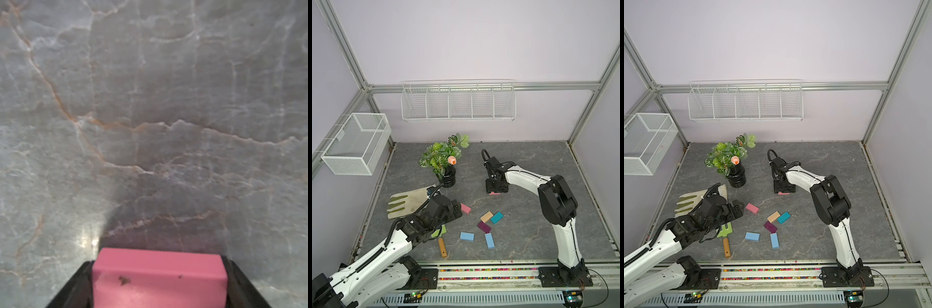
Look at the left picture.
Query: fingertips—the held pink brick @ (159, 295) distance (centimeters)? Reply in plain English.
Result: Distance from the fingertips to the held pink brick @ (159, 295): 1.1 cm.
